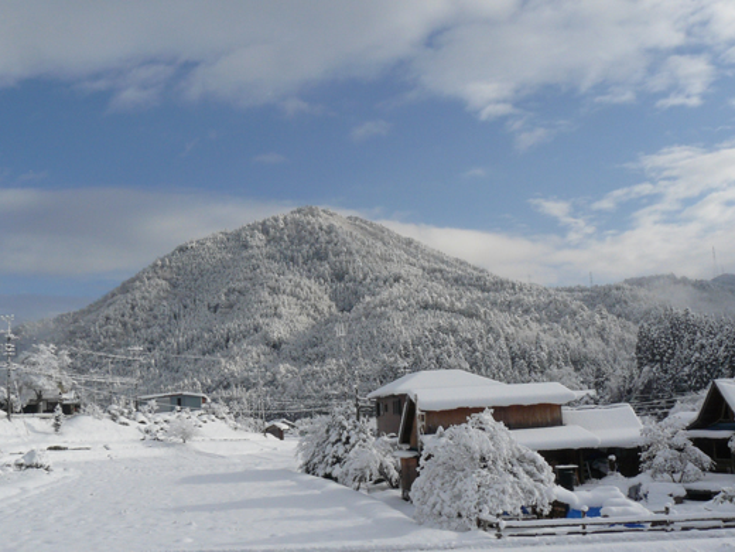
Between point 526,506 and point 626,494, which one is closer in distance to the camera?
point 526,506

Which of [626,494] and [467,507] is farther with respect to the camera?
[626,494]

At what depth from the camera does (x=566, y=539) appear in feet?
62.8

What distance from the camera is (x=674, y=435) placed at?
3482 cm

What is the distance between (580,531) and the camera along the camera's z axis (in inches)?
777

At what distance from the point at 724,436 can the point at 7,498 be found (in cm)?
3788

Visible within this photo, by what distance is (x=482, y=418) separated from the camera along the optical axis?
2408 cm

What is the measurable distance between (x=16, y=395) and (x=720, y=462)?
7401 centimetres

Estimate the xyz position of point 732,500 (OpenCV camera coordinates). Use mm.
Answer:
(14131, 8674, 24208)

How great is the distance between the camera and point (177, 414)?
79.6m

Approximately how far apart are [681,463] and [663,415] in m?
45.0

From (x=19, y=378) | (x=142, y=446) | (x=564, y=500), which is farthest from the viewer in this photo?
(x=19, y=378)

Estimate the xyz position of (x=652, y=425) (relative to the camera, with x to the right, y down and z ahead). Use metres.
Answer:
(15.83, 8.30, 34.74)

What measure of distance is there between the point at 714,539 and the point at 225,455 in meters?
52.6

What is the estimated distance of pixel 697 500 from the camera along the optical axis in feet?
104

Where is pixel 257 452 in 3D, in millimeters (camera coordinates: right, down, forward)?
(-12307, 19784, 69670)

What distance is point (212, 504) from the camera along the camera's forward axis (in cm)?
2823

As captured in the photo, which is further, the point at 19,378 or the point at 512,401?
the point at 19,378

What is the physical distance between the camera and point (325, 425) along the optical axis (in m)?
41.3

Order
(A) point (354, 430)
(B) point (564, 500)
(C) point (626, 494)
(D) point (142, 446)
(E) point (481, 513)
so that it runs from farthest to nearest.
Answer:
(D) point (142, 446) → (A) point (354, 430) → (C) point (626, 494) → (B) point (564, 500) → (E) point (481, 513)

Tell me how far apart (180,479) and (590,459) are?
26097mm

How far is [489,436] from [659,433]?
15391mm

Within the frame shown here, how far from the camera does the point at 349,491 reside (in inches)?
1285
